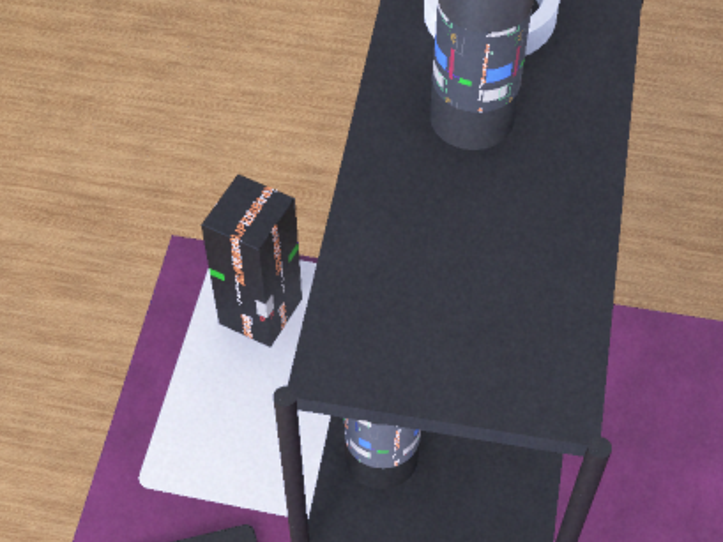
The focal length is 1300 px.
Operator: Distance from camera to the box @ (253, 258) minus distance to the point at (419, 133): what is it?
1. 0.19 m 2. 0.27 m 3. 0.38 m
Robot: 3.
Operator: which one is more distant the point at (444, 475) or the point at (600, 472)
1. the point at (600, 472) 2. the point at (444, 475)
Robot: 2.
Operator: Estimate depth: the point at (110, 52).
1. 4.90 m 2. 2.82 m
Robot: 2.
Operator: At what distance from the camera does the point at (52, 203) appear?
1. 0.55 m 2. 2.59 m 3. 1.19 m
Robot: 2.
